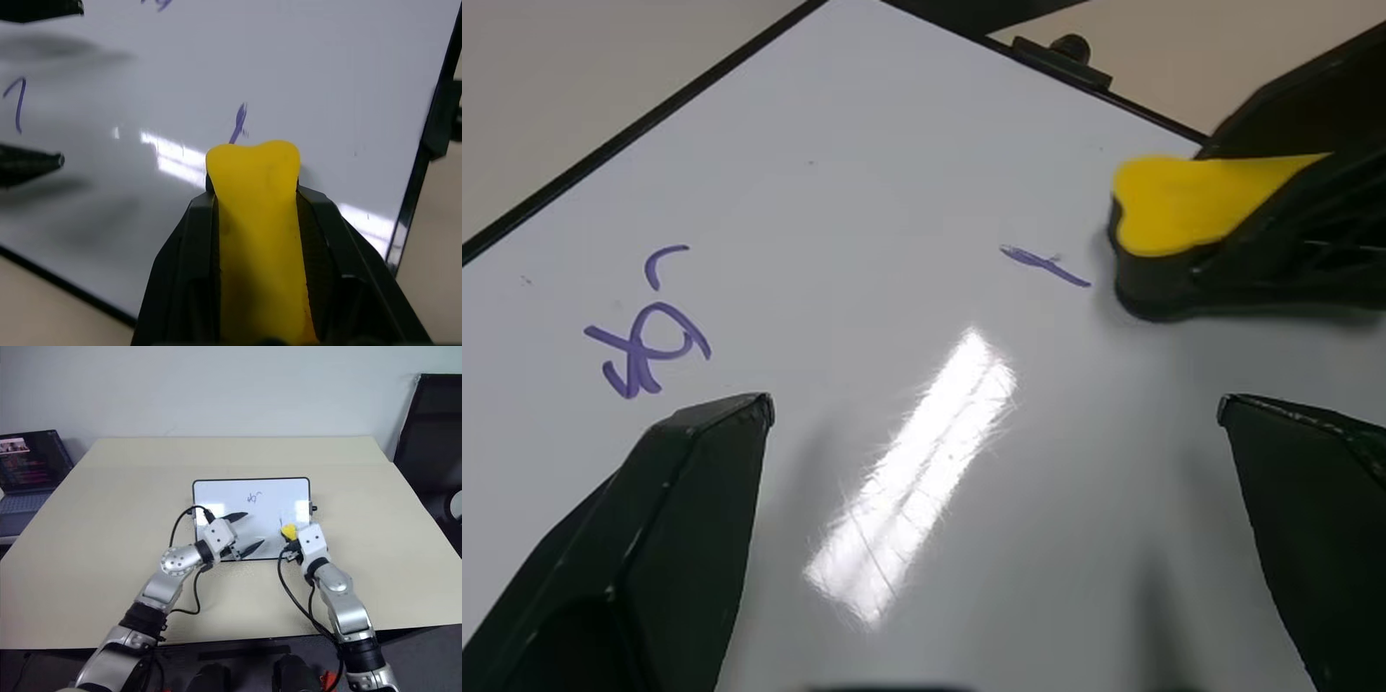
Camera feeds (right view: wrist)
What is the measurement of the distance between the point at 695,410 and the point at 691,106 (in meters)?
0.120

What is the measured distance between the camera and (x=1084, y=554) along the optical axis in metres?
0.124

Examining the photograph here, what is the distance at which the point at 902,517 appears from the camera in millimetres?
125

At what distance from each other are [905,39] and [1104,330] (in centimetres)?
11.6

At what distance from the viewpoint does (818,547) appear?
0.120m

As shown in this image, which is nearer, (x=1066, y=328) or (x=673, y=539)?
(x=673, y=539)

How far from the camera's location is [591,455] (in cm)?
12.5

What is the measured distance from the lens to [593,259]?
0.494 ft

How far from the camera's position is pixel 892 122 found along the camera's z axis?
0.190 metres

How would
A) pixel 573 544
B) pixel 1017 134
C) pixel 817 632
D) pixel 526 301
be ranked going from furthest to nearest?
pixel 1017 134 > pixel 526 301 > pixel 817 632 > pixel 573 544

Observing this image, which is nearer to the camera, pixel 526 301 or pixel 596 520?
pixel 596 520

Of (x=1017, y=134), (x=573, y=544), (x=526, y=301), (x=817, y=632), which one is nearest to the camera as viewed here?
(x=573, y=544)

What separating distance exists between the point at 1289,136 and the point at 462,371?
18.0 centimetres

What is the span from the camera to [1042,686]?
11.0 centimetres

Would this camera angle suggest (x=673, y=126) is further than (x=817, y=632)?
Yes

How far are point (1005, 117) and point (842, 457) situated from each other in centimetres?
11.7

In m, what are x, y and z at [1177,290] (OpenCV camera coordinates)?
(0.056, -0.012, 0.150)

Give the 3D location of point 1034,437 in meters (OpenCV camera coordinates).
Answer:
(0.022, 0.019, 0.139)

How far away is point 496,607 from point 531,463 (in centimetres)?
7.2

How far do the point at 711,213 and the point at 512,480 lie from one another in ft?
0.239

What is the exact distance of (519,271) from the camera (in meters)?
0.146

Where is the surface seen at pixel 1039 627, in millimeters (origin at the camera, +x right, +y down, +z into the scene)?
(20, 48, 115)

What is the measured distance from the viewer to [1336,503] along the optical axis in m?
0.074
